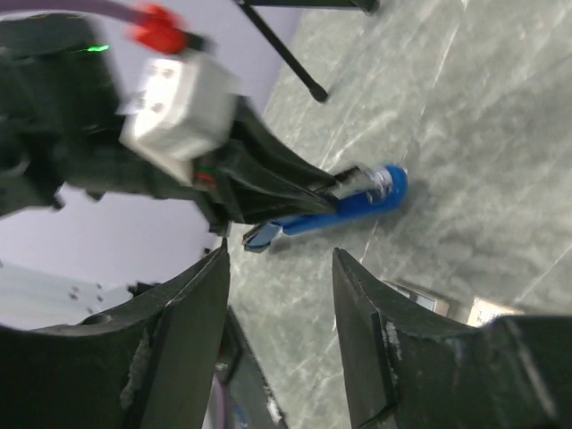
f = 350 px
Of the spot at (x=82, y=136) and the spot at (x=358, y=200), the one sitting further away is the spot at (x=358, y=200).
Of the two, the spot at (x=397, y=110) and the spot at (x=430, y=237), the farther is the spot at (x=397, y=110).
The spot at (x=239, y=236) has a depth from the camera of 635 millimeters.
